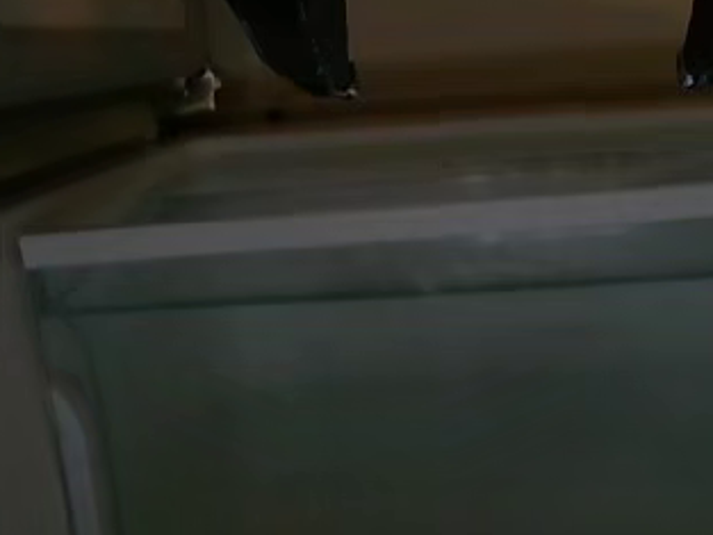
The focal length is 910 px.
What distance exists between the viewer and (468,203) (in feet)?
0.920

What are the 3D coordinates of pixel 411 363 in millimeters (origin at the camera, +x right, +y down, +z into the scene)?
(19, 32, 305)

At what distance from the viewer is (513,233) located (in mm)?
283

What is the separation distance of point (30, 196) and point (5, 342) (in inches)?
2.47

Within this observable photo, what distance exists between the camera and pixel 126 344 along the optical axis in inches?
12.33

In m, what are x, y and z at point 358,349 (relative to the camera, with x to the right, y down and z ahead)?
(0.001, 0.027, 0.306)

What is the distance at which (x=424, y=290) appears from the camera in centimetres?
29.8

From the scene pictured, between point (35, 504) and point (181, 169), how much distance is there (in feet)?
0.741

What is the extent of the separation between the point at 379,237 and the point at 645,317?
0.303 ft

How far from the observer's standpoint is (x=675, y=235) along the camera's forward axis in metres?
0.283

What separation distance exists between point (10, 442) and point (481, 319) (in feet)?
0.502

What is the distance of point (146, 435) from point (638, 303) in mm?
172

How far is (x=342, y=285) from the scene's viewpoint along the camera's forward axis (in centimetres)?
30.0

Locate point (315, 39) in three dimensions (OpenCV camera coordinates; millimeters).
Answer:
(-4, -24, 94)

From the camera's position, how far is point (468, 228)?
0.925 ft

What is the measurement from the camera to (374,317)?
30.2 cm

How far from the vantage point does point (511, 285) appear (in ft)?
0.966
